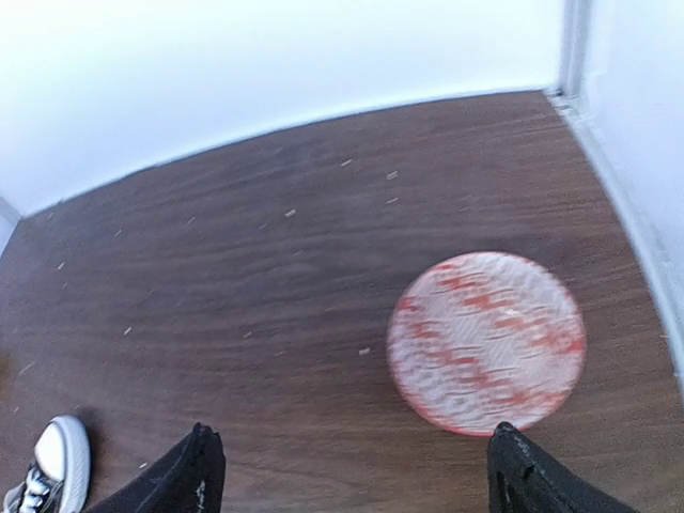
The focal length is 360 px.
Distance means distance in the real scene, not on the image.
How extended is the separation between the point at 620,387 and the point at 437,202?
0.738 ft

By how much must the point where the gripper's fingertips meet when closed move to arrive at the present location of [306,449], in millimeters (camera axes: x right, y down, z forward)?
(-32, 88, 145)

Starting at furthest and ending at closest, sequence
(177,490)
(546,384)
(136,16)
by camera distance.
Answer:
(136,16)
(546,384)
(177,490)

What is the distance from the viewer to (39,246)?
1.703 ft

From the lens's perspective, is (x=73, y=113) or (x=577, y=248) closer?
(x=577, y=248)

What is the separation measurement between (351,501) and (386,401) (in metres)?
0.078

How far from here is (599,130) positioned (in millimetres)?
327

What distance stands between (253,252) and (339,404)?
0.574ft

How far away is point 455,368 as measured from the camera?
192mm

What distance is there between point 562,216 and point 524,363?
0.549 ft

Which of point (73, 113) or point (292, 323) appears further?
point (73, 113)

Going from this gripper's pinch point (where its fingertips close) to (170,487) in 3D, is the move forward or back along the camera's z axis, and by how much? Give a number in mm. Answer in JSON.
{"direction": "back", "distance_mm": 29}

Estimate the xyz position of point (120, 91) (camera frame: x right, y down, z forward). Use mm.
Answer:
(-353, -253, 448)

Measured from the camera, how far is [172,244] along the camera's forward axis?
39.7 centimetres

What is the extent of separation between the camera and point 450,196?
32.9 centimetres

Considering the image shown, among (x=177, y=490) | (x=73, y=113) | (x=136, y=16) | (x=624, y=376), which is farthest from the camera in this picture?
(x=73, y=113)

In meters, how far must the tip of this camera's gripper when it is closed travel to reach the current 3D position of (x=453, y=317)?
0.134

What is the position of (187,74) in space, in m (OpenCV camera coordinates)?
(-0.224, -0.252, 0.431)

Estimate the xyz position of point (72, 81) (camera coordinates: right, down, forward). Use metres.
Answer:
(-0.445, -0.279, 0.422)

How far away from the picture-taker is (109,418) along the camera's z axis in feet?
0.944

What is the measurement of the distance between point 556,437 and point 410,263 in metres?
0.180

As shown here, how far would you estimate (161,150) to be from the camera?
1.780ft

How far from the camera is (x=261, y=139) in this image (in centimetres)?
46.4

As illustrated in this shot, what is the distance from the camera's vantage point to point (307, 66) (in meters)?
0.423

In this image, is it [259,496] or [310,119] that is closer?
[259,496]

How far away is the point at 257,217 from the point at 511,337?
281 millimetres

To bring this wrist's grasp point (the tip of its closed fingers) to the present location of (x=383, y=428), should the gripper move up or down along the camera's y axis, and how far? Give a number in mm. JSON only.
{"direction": "down", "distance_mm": 67}
